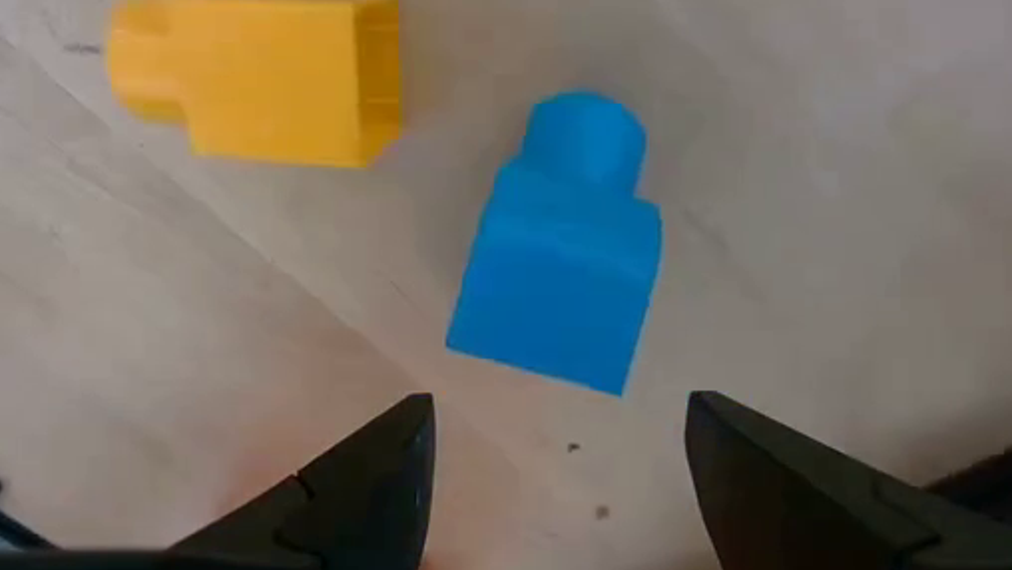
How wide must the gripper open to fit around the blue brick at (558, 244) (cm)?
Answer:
3.3 cm.
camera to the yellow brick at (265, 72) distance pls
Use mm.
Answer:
124 mm.
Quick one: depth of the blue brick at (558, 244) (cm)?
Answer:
11.1 cm.
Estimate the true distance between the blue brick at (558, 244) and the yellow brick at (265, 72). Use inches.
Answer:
2.6 in.
